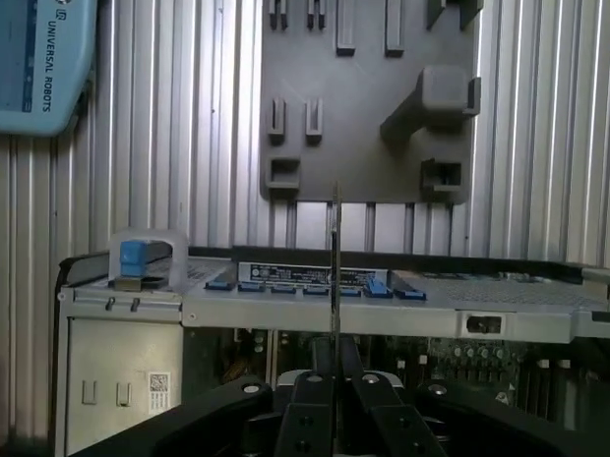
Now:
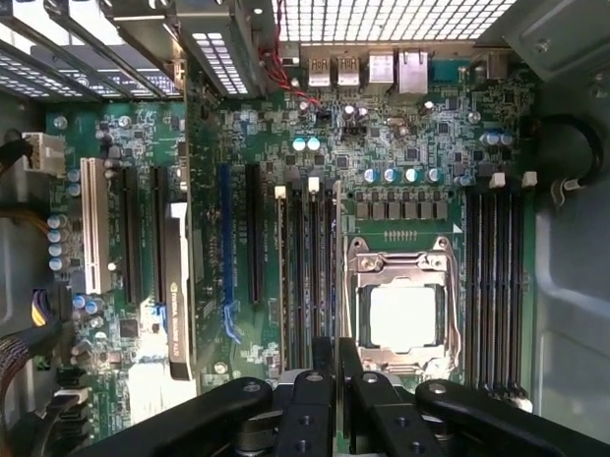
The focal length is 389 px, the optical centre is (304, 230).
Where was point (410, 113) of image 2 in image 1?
hidden
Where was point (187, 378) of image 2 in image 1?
out of view
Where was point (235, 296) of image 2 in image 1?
hidden
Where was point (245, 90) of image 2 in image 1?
hidden
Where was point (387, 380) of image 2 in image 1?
on the gripper
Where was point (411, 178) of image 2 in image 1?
[484, 355]
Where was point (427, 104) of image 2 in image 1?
hidden
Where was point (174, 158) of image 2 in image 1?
hidden
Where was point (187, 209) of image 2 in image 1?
hidden
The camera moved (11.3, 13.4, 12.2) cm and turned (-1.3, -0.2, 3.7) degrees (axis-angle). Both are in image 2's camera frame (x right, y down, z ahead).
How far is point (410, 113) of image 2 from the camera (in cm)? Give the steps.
Same point in image 1: hidden, so can't triangulate
Estimated depth ≈ 25.3 cm
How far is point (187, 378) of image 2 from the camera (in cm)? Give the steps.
Same point in image 1: out of view, so can't triangulate
Estimated depth ≈ 19.4 cm
